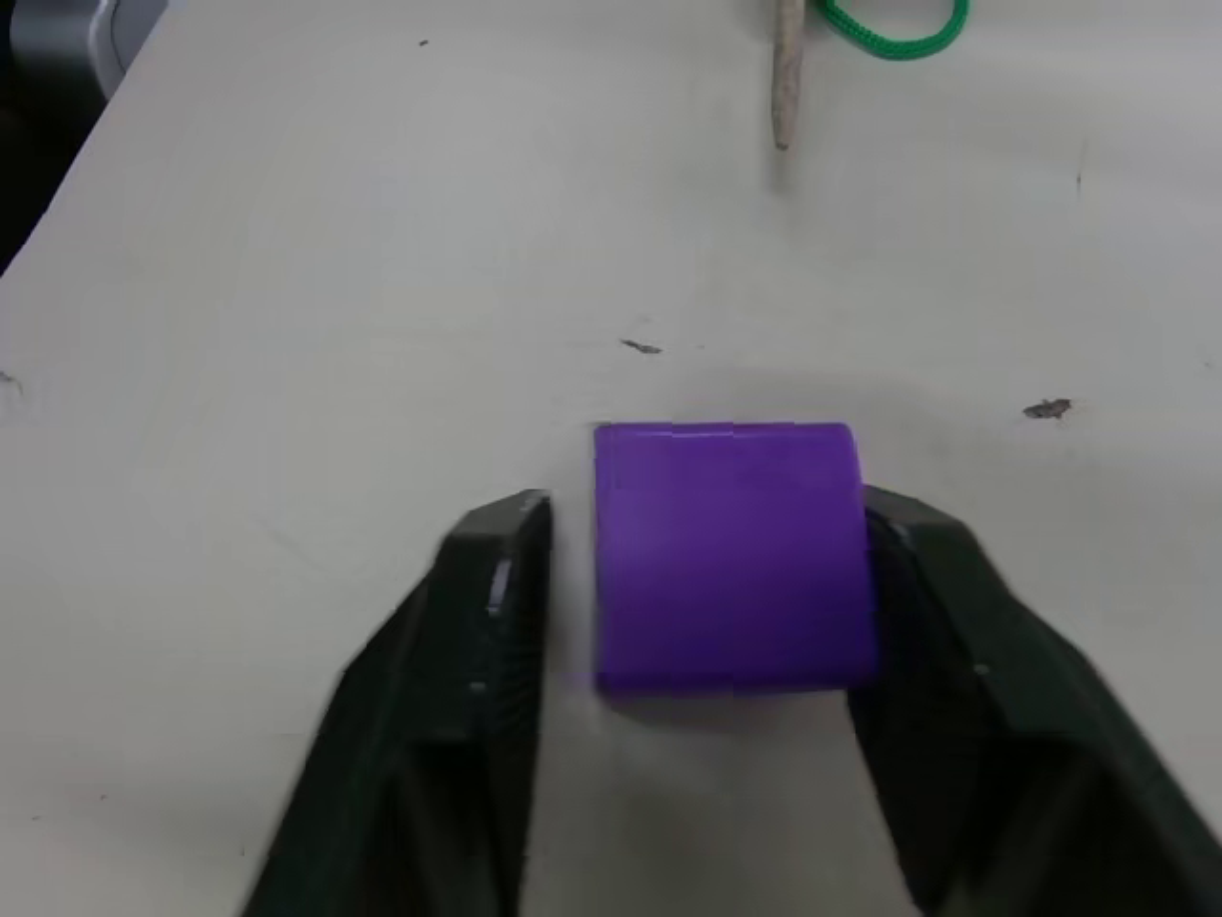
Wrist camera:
Q: Give your best guess for how wide the purple block @ 728,556 is.
A: 2.9 cm.
Q: Could you estimate how far the purple block @ 728,556 is from the camera?
A: 8.1 cm.
